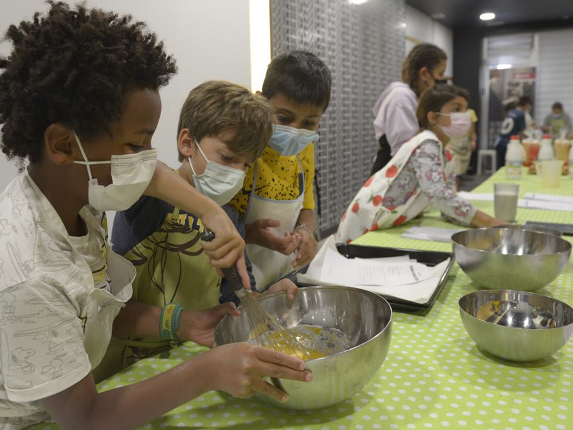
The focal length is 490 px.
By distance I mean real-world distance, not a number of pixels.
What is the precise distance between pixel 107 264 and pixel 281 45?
320 centimetres

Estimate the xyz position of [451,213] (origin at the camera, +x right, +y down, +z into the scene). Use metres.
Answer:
(0.65, -0.01, 1.98)

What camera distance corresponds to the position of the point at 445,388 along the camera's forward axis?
2.65 ft

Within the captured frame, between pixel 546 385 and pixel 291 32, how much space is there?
11.8ft

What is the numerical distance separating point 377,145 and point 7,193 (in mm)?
5815

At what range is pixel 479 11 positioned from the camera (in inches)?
320

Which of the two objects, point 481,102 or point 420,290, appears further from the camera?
point 481,102

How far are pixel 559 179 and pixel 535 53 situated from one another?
8.31 meters

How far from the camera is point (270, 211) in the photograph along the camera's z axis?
5.05 feet

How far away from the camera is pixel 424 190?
203 centimetres

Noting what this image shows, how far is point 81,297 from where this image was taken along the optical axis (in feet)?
2.31

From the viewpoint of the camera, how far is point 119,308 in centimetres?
84

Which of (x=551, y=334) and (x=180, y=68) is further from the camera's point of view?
(x=180, y=68)

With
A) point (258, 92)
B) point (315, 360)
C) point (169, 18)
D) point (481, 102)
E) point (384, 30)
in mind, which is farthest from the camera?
point (481, 102)

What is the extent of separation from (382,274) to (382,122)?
231 centimetres

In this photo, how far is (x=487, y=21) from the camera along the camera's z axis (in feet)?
29.9

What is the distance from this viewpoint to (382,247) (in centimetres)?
152

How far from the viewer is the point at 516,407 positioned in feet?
2.48

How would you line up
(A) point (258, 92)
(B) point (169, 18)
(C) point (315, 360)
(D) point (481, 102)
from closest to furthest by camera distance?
(C) point (315, 360) → (A) point (258, 92) → (B) point (169, 18) → (D) point (481, 102)

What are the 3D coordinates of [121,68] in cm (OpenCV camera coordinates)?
(-25, -22, 72)

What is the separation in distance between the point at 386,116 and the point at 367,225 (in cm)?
152

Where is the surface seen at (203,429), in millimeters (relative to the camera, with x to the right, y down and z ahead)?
(-121, 311, 703)

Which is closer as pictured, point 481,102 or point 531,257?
point 531,257
